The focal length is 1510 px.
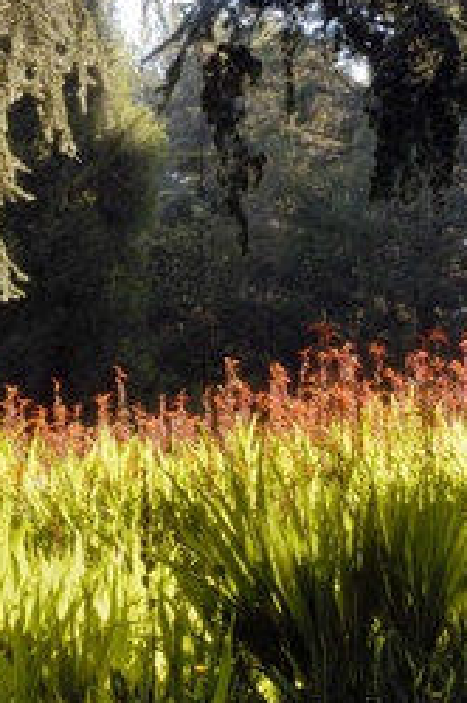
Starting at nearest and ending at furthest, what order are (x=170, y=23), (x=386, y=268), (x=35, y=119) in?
(x=170, y=23) < (x=35, y=119) < (x=386, y=268)

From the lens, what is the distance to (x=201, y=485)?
17.3ft

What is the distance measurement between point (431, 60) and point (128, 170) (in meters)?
18.3

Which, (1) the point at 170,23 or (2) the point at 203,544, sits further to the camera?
(1) the point at 170,23

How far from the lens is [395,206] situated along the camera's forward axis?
26.5m

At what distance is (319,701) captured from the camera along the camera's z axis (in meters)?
4.23

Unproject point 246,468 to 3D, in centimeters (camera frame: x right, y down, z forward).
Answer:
(4, 39, 510)

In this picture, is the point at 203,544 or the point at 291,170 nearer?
the point at 203,544

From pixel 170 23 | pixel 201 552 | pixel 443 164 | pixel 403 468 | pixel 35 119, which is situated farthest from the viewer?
pixel 35 119

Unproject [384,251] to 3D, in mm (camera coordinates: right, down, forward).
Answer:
(2633, -1751, 26785)

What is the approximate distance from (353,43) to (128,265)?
1839 cm

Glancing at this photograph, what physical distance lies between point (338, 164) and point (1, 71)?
17.7m

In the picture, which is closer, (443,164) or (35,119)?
(443,164)

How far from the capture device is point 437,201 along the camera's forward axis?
12.6ft

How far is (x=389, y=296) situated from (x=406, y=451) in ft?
68.1

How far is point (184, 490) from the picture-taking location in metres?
5.27

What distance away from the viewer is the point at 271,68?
81.4 feet

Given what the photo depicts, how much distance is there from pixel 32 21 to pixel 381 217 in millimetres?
16591

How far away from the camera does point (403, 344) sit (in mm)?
26855

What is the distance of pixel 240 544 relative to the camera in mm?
4391

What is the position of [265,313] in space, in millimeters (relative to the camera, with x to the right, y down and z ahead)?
(550, -651, 26086)

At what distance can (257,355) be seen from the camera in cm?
2580

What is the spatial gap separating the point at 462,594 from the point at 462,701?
311mm
